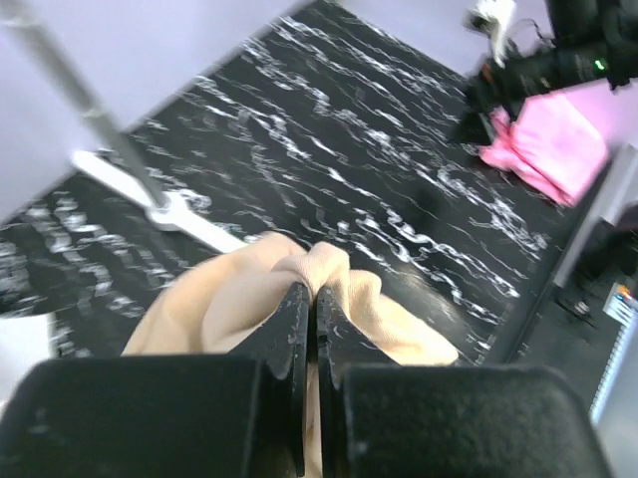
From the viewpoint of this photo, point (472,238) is sixty-six centimetres away.
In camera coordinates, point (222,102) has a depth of seventy-four centimetres.
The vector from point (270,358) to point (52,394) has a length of five centimetres.
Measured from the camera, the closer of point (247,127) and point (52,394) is point (52,394).
